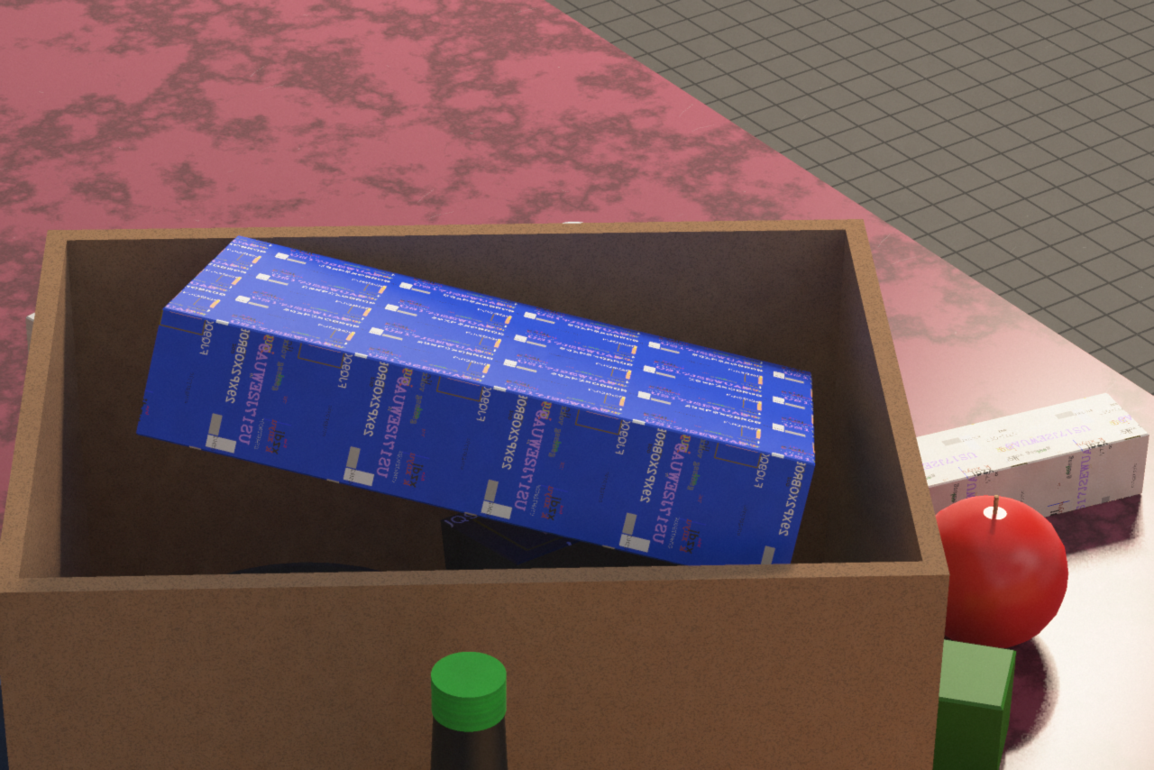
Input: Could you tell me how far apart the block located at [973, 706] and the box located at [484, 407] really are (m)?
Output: 0.33 m.
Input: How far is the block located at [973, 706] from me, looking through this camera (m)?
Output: 1.67 m.
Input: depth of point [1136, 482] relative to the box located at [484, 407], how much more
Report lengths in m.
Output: 0.41 m.
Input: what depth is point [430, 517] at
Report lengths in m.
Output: 1.79 m.
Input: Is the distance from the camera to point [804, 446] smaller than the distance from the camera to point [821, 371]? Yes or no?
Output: Yes.
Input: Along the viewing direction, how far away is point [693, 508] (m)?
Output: 1.49 m.
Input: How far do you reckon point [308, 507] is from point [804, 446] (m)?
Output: 0.36 m.
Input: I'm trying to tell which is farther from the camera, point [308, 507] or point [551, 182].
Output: Point [551, 182].
